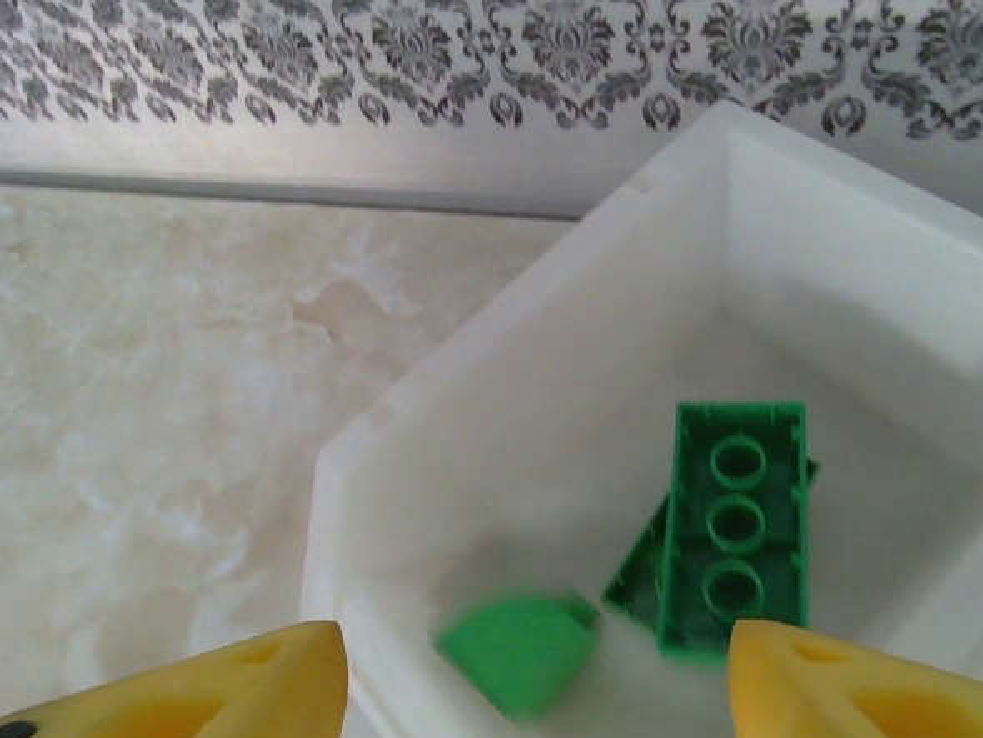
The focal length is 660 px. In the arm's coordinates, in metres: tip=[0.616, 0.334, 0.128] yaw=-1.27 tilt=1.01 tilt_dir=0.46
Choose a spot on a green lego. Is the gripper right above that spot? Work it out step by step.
Green lego: at (735, 565)
Going straight down, the gripper lands at: (627, 720)
Gap right in the picture: about 0.032 m
Gap up in the picture: about 0.027 m
Picture right, in the arm's axes = (cos(yaw), sin(yaw)) = (cos(-1.27), sin(-1.27)) = (0.296, -0.955)
Picture up, in the arm's axes = (-sin(yaw), cos(yaw)) = (0.955, 0.296)
Move = gap right * picture right + gap up * picture up = 0.032 * (0.296, -0.955) + 0.027 * (0.955, 0.296) = (0.035, -0.023) m
New position = tip + move = (0.616, 0.334) + (0.035, -0.023) = (0.651, 0.311) m
Distance to move = sqrt(0.035^2 + (-0.023)^2) = 0.042 m
Lined up (within 0.02 m)? 0.042 >= 0.02, so no
